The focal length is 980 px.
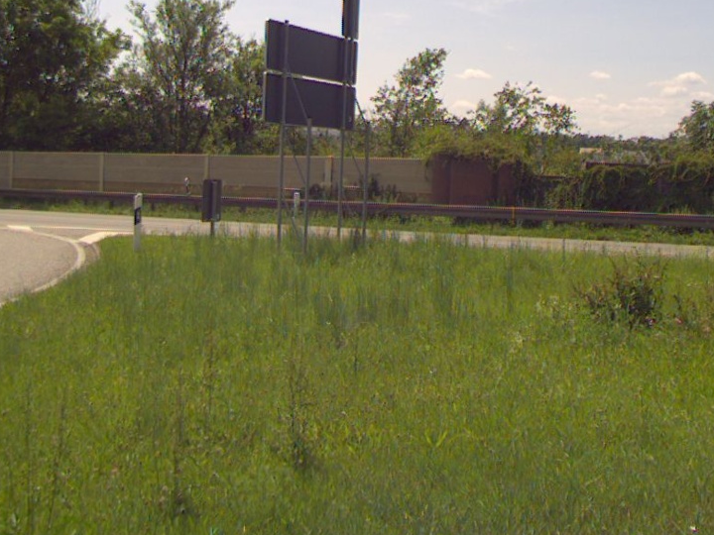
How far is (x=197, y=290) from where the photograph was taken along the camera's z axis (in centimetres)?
957

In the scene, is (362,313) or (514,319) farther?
(362,313)

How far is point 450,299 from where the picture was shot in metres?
9.24

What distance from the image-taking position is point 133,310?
8.67 meters

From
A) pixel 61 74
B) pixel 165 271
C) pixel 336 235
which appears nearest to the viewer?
pixel 165 271

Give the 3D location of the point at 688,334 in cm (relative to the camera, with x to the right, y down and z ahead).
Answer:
(243, 45, 738)

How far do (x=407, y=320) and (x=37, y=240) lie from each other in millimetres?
10850

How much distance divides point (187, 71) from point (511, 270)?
3366cm

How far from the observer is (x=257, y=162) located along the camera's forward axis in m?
33.7

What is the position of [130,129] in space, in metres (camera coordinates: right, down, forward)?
(-9.97, -5.81, 42.03)

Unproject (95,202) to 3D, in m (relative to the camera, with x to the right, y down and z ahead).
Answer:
(-9.53, -2.25, 35.18)

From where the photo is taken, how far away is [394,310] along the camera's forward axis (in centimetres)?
879

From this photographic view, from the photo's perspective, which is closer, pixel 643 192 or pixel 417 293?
pixel 417 293

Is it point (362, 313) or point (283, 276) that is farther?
point (283, 276)

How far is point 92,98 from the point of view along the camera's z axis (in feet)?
137

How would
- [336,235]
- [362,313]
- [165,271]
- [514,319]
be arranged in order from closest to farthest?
[514,319]
[362,313]
[165,271]
[336,235]

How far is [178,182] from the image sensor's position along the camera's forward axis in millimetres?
35327

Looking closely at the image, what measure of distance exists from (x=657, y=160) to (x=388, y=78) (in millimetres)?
12485

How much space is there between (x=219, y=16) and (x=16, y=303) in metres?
36.2

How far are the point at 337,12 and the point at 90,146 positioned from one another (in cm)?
2272

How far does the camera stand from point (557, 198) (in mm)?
28351

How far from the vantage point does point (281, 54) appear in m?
15.5

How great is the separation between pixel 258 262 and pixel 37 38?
108 ft
